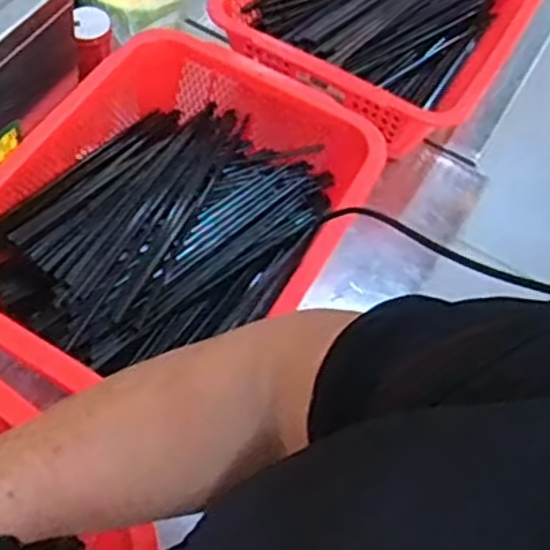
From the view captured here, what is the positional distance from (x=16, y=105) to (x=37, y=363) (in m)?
0.207

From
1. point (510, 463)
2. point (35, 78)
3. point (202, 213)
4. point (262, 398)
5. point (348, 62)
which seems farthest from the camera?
point (348, 62)

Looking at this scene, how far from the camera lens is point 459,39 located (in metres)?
0.900

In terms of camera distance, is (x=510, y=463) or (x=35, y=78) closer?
(x=510, y=463)

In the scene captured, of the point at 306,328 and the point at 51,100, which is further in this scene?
the point at 51,100

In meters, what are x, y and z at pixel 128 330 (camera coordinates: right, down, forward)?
(-0.114, 0.043, 0.630)

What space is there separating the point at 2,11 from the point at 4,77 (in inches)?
1.93

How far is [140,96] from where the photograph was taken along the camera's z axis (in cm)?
75.0

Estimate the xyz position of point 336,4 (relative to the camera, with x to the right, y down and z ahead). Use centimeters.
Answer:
(6.7, -29.5, 88.2)

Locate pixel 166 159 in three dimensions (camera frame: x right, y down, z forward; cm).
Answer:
(-9.5, -10.2, 70.6)

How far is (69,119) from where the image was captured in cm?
68.3

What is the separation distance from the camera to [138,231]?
2.206ft

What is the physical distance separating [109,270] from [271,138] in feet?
0.667

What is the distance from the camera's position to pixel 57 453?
403mm

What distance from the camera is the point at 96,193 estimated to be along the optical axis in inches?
26.65

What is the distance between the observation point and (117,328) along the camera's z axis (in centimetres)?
62.8

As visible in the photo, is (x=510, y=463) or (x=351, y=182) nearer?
(x=510, y=463)

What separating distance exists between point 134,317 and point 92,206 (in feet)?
0.347

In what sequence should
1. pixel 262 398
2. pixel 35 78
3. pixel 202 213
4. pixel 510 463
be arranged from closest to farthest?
pixel 510 463, pixel 262 398, pixel 35 78, pixel 202 213

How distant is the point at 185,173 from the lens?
0.705 metres

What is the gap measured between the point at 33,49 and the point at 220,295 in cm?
24.8

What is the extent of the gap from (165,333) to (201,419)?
9.72 inches

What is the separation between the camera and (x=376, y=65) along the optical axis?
0.898 meters
